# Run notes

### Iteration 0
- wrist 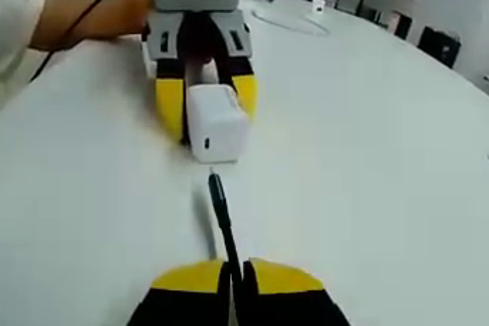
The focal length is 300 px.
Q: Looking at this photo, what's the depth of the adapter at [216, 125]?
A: Its depth is about 0.19 m.

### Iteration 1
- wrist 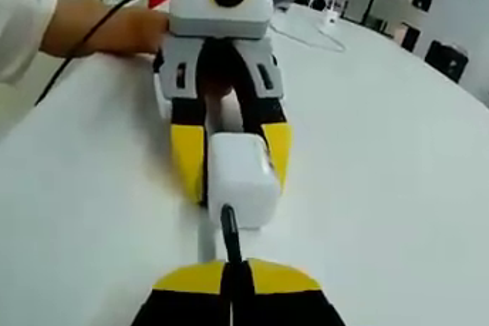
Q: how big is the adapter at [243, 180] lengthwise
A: Probably 0.06 m.
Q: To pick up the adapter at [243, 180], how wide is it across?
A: The adapter at [243, 180]: about 0.04 m.
